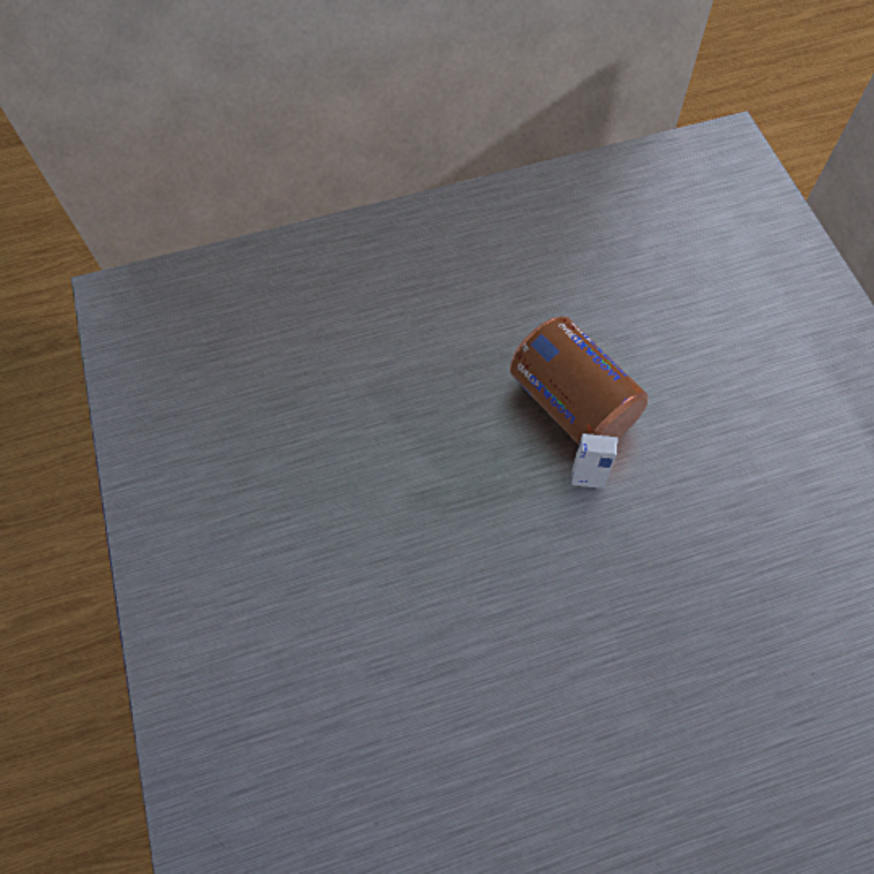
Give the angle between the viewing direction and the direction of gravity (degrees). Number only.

26

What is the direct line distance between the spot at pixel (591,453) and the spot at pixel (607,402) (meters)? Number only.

0.049

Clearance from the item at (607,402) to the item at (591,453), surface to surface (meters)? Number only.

0.005

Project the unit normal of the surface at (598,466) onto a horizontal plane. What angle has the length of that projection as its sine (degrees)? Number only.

90

